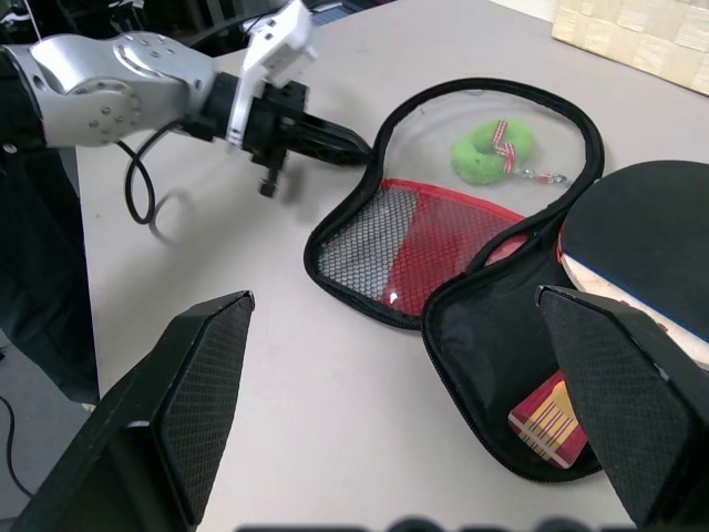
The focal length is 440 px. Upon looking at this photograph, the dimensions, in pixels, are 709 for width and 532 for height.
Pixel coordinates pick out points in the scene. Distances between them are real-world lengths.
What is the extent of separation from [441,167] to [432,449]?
0.234 metres

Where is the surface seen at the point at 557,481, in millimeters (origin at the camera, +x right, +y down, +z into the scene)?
(99, 102, 205)

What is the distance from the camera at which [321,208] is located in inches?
14.00

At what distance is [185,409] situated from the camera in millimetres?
67

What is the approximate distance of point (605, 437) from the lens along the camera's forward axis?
0.255ft

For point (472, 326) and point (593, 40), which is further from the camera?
point (593, 40)

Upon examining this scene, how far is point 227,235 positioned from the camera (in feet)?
1.138

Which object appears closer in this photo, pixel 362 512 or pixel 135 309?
pixel 362 512

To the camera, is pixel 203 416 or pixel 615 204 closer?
pixel 203 416

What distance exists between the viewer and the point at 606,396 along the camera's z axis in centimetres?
7.8

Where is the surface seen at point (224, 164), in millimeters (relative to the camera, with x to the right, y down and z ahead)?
(-116, -95, 409)

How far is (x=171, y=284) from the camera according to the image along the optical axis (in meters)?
0.321

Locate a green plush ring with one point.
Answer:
[489,150]

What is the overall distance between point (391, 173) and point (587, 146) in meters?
0.161

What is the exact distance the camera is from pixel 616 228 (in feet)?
0.943

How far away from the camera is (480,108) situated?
1.403 ft

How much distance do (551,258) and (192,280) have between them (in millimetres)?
251

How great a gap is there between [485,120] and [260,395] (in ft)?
1.054
